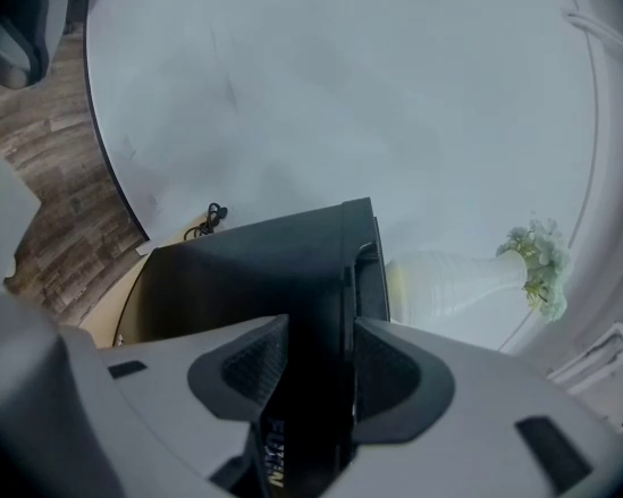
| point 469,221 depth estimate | 385 millimeters. |
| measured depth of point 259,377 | 80 millimeters. |
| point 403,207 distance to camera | 412 millimeters. |
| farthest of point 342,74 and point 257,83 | Point 257,83. |
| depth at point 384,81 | 247 millimeters. |
